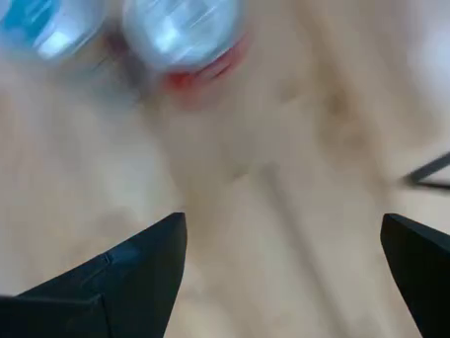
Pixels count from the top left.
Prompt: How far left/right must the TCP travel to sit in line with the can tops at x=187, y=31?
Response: Left by 1.9in.

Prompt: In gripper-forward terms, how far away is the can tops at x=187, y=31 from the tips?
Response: 2.9in.

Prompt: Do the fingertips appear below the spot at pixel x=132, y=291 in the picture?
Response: No.

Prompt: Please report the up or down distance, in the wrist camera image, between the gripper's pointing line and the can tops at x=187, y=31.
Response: Up by 2.6in.

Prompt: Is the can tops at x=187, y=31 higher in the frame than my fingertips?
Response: Yes.

